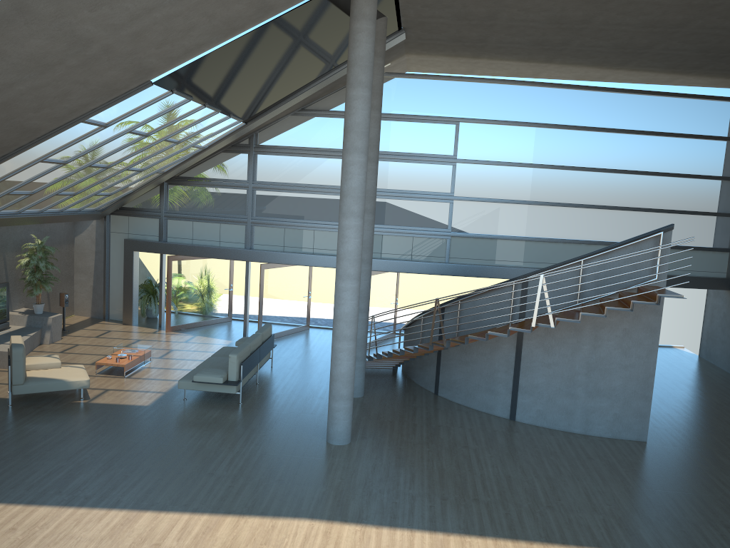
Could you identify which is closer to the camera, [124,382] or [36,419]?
[36,419]

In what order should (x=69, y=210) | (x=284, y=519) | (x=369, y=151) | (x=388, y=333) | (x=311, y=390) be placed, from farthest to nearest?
(x=388, y=333) → (x=69, y=210) → (x=311, y=390) → (x=369, y=151) → (x=284, y=519)

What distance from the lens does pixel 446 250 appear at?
1553 centimetres

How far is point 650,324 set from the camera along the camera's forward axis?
33.9ft

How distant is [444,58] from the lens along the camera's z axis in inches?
592

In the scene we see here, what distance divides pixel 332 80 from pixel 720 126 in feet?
31.9

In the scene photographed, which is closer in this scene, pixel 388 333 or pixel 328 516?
pixel 328 516

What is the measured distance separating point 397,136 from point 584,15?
17.6 feet

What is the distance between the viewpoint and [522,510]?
26.0 ft

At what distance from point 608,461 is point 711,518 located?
70.1 inches

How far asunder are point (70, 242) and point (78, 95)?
31.5 ft

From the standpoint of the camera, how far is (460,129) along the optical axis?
598 inches

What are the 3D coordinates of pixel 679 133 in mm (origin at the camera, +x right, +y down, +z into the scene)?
(7744, -3472, 15590)

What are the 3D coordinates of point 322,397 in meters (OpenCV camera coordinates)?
(-0.80, 2.31, 11.86)

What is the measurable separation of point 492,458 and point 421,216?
7.30 meters

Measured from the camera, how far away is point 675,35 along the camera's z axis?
11863 millimetres

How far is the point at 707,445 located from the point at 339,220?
23.7 ft

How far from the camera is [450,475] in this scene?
28.9ft

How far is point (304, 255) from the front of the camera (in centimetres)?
1550

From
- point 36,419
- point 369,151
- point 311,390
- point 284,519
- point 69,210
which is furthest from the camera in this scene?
point 69,210

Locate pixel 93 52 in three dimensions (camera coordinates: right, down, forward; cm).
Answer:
(-323, -263, 752)

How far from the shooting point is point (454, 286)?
28.3 metres

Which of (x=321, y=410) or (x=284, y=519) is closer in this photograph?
(x=284, y=519)
